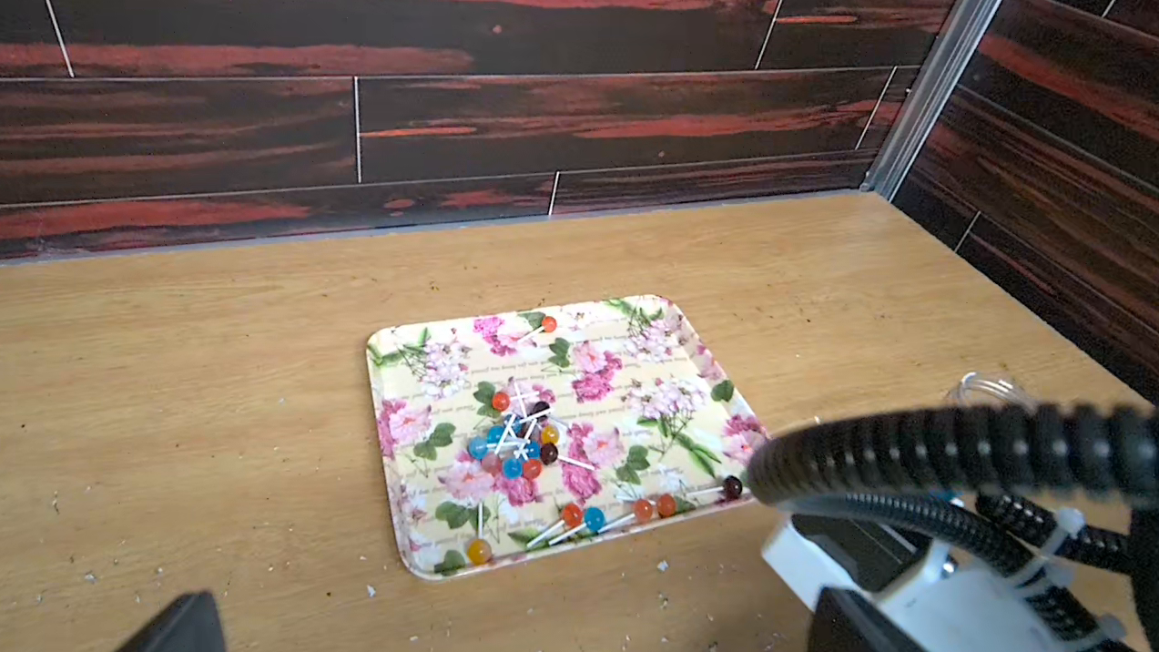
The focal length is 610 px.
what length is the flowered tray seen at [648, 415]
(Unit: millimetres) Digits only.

294

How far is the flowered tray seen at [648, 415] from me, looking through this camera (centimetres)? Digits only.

49.6

